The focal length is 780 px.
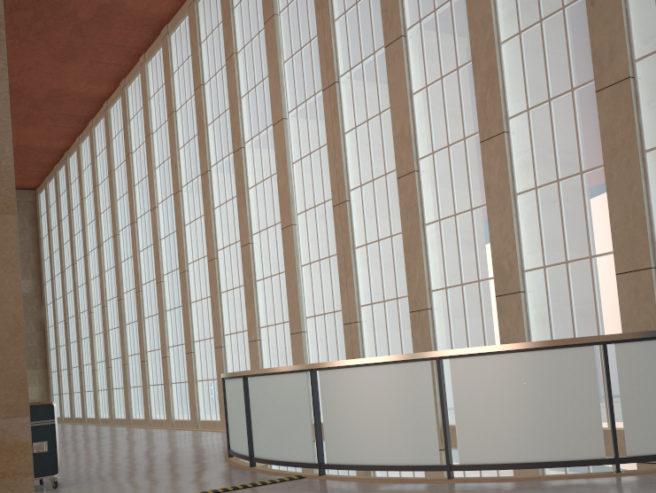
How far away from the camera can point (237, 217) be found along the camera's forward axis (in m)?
29.7

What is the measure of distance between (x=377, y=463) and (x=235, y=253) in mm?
19474

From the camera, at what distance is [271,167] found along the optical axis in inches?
1073

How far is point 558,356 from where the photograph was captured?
9936 mm

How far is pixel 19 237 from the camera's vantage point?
6027 centimetres

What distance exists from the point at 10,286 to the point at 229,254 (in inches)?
875

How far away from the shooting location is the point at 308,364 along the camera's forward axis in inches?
479

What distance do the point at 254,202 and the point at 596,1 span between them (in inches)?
616

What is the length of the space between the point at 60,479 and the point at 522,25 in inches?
522

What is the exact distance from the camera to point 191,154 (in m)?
33.7

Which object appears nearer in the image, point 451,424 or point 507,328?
point 507,328

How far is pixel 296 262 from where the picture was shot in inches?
1001

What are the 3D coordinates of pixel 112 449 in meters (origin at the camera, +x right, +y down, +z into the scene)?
(-6.03, 5.67, 21.78)

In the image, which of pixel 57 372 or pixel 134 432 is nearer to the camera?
pixel 134 432

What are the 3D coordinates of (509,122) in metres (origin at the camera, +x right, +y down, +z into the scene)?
(3.96, -2.68, 17.26)

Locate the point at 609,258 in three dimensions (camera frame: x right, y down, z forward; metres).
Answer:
(5.39, 0.22, 14.83)

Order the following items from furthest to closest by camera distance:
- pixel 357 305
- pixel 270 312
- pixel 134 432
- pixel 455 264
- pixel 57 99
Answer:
pixel 57 99
pixel 134 432
pixel 270 312
pixel 357 305
pixel 455 264

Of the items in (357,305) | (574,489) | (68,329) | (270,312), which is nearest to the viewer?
(574,489)

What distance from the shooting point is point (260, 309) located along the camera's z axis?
28.0m

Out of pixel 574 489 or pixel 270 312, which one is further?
pixel 270 312

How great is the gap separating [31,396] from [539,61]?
51.7 metres

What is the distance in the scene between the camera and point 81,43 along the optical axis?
37003mm

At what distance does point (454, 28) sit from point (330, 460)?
11.4 metres
